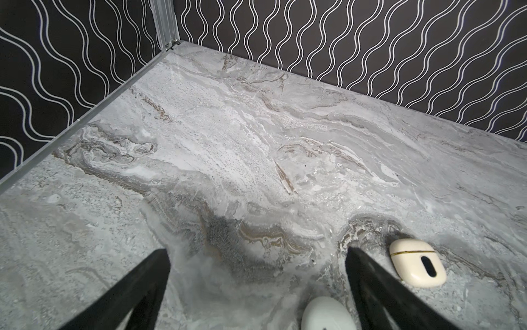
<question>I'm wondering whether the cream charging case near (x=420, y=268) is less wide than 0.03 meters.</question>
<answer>No</answer>
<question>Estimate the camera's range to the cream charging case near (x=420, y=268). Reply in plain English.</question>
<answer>Somewhere near 0.199 meters.</answer>
